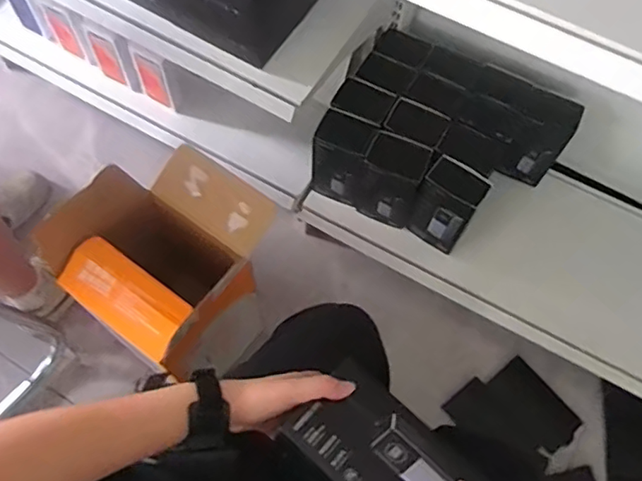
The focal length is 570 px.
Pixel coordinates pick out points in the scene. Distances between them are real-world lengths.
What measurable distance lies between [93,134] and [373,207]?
725mm

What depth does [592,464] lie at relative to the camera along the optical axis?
1136 millimetres

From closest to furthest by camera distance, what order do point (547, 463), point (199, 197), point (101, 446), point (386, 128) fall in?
point (101, 446) → point (199, 197) → point (386, 128) → point (547, 463)

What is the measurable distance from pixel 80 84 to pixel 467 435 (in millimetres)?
1194

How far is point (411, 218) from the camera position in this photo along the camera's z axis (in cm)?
107.6

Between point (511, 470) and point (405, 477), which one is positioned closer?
point (405, 477)

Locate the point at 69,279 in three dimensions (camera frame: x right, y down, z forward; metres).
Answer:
(-0.377, 0.059, 0.850)

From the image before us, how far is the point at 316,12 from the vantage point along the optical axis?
955 mm

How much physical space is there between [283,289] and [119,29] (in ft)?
2.021

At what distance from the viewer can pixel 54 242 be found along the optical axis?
84.8 centimetres

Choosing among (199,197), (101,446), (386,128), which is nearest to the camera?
(101,446)

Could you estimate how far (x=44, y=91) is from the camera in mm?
1393

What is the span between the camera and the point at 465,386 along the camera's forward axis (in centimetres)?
121.8

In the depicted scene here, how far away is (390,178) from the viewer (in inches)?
39.91

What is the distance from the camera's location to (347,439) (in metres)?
0.507

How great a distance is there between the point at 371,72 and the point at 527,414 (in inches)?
30.26

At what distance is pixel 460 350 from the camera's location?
1.232 metres

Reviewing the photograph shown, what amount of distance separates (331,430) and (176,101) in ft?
2.960

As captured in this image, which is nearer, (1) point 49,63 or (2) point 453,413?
(2) point 453,413

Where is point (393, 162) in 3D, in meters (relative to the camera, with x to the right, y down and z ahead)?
(0.127, -0.137, 0.999)

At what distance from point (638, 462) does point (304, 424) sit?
3.500ft

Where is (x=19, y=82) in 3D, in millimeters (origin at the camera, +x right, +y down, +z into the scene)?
(-770, -403, 1449)

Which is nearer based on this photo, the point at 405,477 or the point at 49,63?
the point at 405,477
